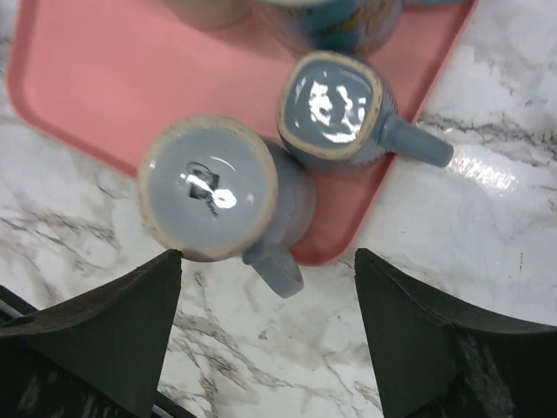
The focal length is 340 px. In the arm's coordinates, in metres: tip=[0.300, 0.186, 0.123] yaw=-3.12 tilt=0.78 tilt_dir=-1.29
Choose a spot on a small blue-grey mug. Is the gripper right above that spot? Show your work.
Small blue-grey mug: pixel (351, 26)
Spot straight below the gripper: (287, 237)
Offset right in the picture ~ 0.034 m
Offset up in the picture ~ 0.099 m
Picture right, in the arm's axes = (cos(yaw), sin(yaw)) = (cos(-3.12), sin(-3.12)) = (-1.000, -0.022)
Picture up, in the arm's axes = (-sin(yaw), cos(yaw)) = (0.022, -1.000)
Move = offset right * picture right + offset up * picture up = 0.034 * (-1.000, -0.022) + 0.099 * (0.022, -1.000) = (-0.032, -0.100) m
Goal = tip + move = (0.300, 0.186) + (-0.032, -0.100) = (0.268, 0.086) m
Distance to move = sqrt((-0.032)**2 + (-0.100)**2) = 0.105 m
Lined up (within 0.02 m)? 0.105 >= 0.02, so no
